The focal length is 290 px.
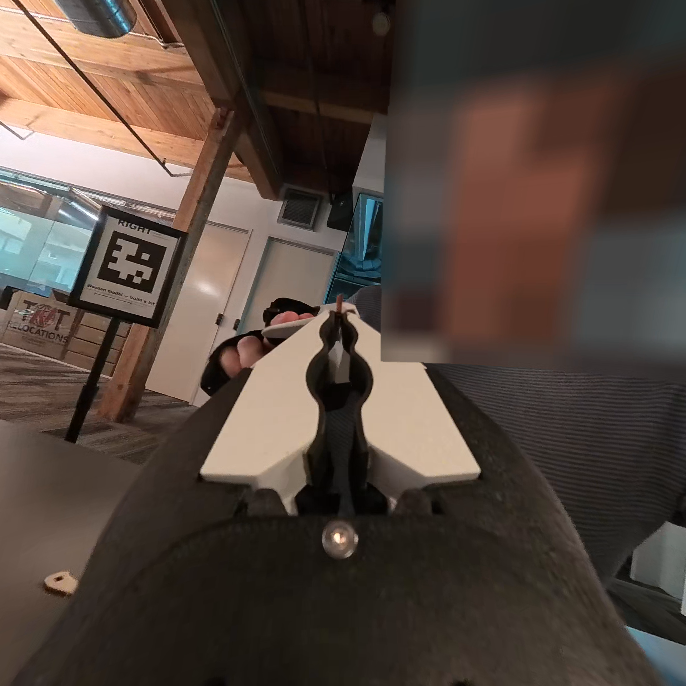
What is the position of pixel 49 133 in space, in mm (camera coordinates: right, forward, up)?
(-4091, 4007, 2918)

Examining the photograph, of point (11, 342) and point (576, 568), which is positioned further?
point (11, 342)

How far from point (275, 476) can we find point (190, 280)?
13.963 feet

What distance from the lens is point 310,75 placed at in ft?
8.070

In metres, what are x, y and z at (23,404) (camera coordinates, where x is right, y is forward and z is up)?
(-2.369, 2.133, -0.459)

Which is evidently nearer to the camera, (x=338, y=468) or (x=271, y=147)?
(x=338, y=468)

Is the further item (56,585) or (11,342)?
(11,342)

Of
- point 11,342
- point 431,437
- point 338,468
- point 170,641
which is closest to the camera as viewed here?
point 170,641

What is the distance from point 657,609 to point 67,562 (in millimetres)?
3871

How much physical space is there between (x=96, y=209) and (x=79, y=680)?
5769 millimetres

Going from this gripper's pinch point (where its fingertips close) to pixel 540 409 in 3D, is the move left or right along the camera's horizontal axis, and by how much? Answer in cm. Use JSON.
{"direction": "right", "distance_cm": 16.5}

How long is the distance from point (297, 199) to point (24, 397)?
11.147 ft

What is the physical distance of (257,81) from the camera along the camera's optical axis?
8.409ft

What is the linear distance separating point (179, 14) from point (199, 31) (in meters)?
0.126

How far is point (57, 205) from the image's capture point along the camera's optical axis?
4.166m

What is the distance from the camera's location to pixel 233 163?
3.836 m

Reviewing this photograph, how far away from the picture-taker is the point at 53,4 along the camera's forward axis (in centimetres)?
262.5

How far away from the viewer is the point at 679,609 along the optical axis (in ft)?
7.627

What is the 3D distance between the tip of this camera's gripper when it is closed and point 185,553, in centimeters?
11.8

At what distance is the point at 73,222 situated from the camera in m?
4.148

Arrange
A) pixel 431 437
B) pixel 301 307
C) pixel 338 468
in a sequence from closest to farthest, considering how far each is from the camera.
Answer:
1. pixel 431 437
2. pixel 301 307
3. pixel 338 468

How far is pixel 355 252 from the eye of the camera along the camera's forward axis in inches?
142.52

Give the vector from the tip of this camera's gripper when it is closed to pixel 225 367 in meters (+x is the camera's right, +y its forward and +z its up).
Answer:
(-0.093, 0.075, -0.034)

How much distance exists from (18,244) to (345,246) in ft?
15.354

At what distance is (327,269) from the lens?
12.149 feet

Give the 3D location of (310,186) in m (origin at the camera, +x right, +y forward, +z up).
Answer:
(-0.427, 3.762, 2.043)

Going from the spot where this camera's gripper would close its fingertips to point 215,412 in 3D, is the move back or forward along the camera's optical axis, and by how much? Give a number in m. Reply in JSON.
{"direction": "back", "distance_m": 0.073}
